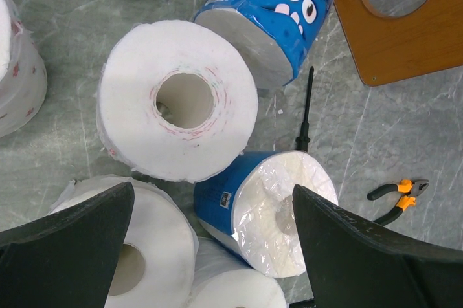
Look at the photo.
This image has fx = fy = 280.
Suppose the blue roll at (271, 28) is rotated so it points at the bare white roll at (175, 67). Does it then point right or left in the camera's view? Left
If the blue roll at (271, 28) were moved slightly rightward in the frame, would it get farther from the bare white roll at (175, 67) in the image? Yes
